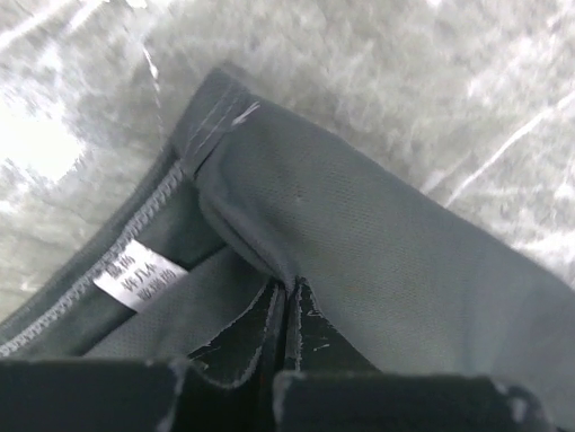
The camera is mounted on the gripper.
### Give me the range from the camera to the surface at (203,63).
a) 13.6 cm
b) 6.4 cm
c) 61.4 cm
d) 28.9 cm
a

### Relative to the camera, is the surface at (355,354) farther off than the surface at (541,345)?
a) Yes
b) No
b

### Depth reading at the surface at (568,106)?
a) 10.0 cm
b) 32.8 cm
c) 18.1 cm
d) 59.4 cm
c

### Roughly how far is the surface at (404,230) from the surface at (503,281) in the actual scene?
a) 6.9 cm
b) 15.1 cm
a

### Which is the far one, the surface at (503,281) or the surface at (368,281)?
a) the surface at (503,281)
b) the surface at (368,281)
a

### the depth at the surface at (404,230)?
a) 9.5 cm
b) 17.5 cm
b

